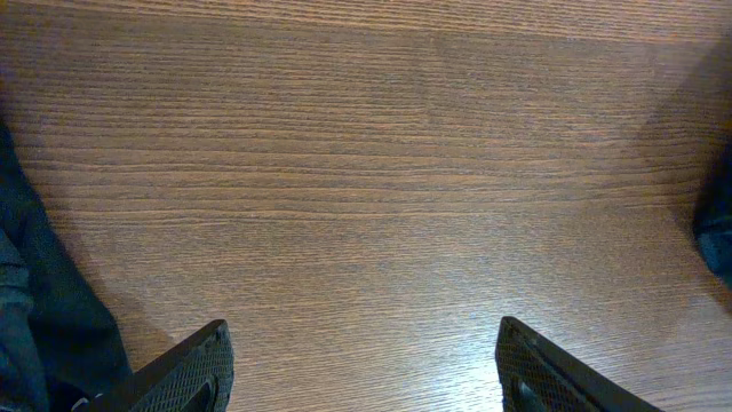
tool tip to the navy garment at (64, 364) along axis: 4.9 cm
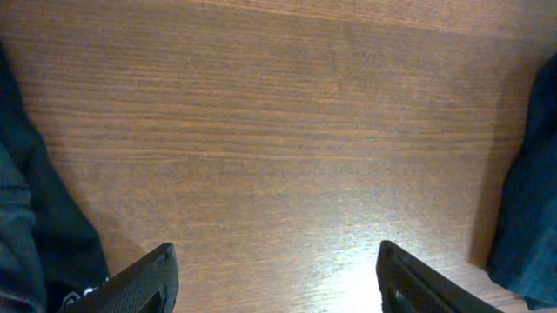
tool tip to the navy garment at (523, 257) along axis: 10.5 cm
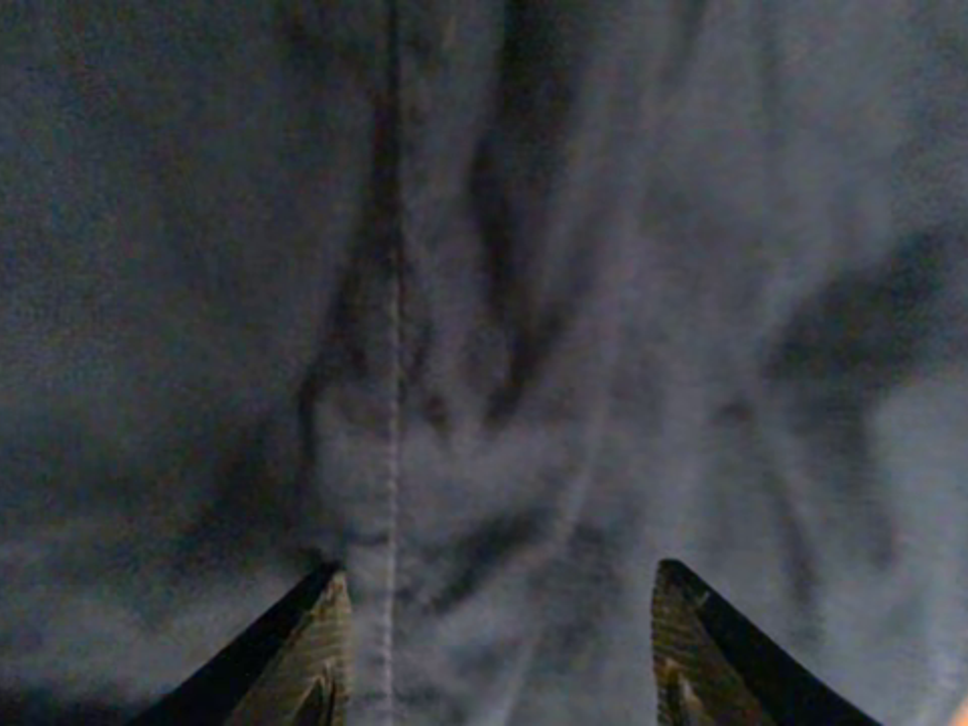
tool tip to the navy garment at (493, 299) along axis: 3.7 cm
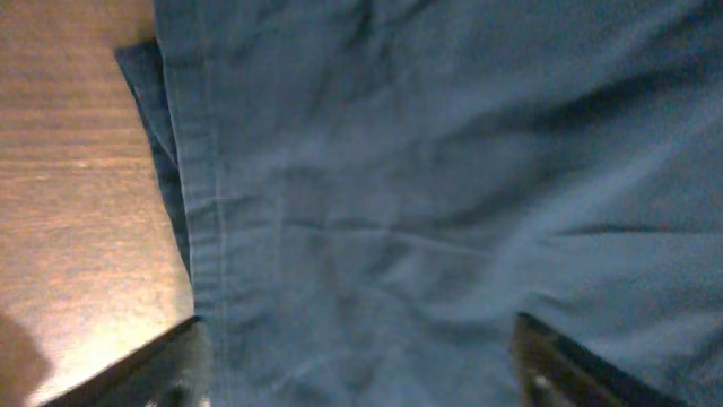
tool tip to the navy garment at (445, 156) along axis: 9.6 cm
